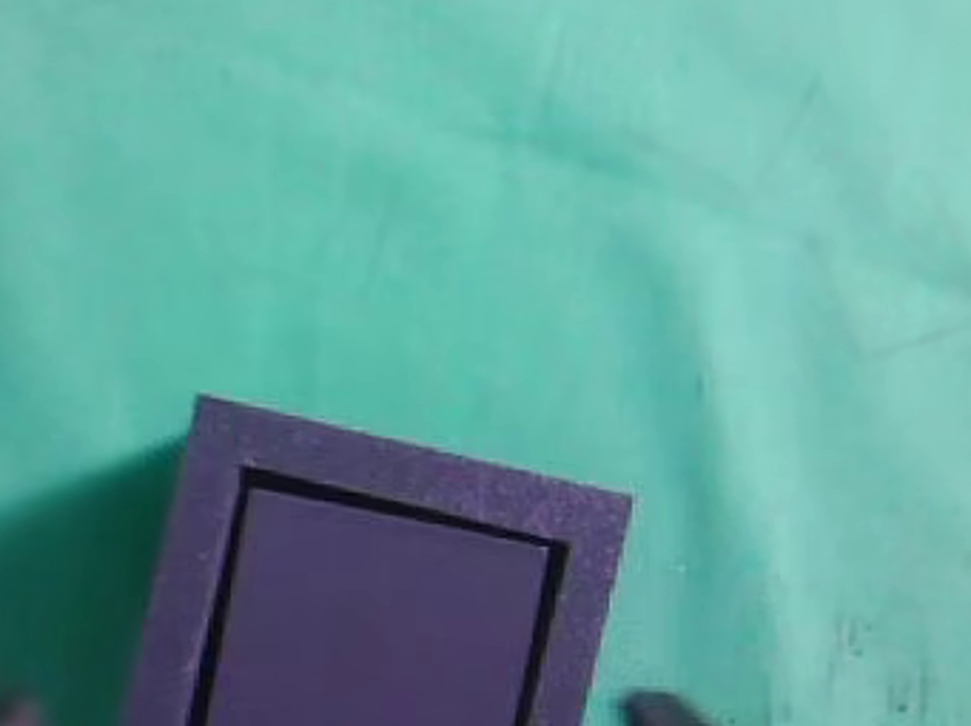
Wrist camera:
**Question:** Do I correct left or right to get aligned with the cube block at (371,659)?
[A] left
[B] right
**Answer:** B

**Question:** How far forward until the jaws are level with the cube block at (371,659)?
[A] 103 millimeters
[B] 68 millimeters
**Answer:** A

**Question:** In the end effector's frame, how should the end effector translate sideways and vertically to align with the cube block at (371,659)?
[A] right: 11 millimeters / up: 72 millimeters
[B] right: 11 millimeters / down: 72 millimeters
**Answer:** B

